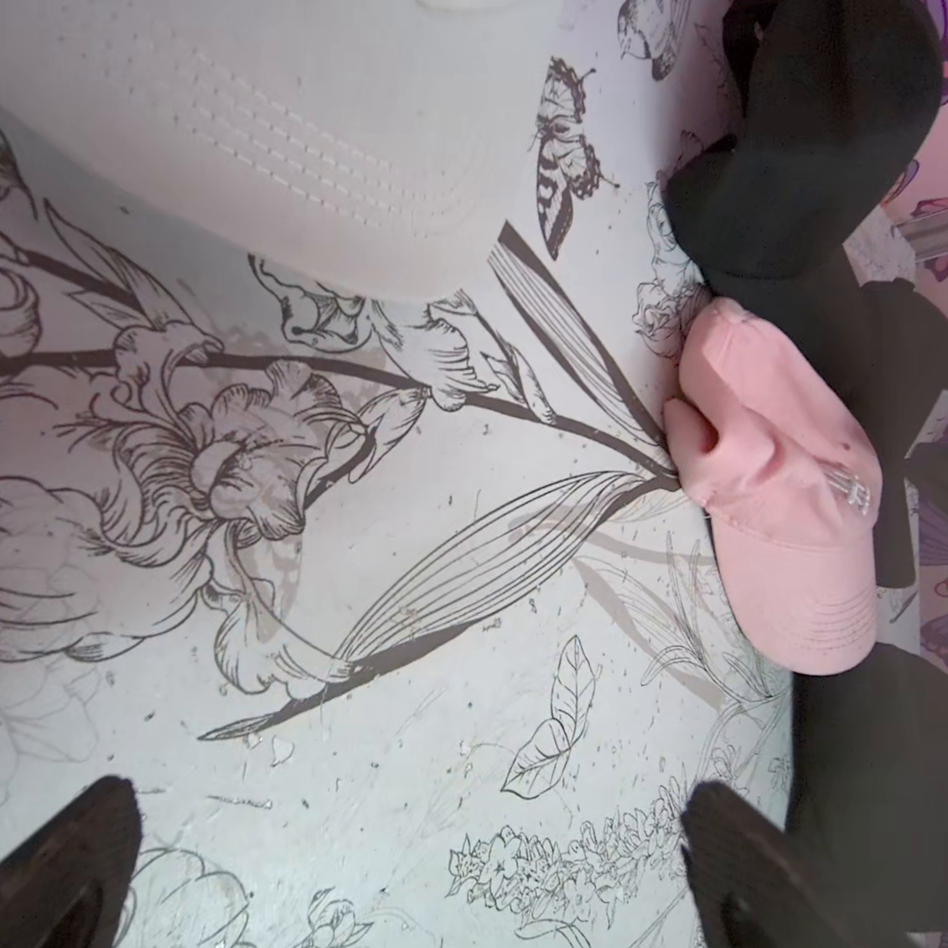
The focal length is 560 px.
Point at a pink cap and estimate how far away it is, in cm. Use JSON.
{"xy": [773, 455], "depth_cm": 27.2}
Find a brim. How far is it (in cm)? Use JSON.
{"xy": [801, 595], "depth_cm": 30.2}
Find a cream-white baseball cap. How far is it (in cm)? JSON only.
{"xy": [326, 127], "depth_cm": 14.4}
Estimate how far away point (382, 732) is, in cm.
18.1
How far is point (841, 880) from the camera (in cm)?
35.1
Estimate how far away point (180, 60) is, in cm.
12.4
